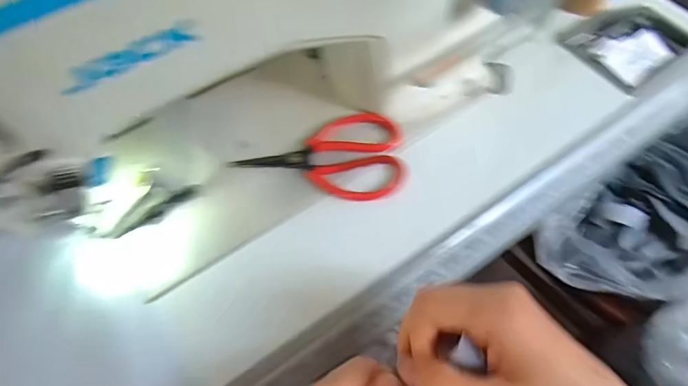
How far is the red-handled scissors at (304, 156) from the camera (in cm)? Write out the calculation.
Opposite edges: (228, 163), (400, 142)
True span parallel to the image plane: about 16.3 cm
Apparent span = sqrt((400 - 228)^2 + (163 - 142)^2) = 173 px
Focal length: about 420 px
Distance = focal length * true span / apparent span = 420 * 16.3 / 173 = 39.6 cm
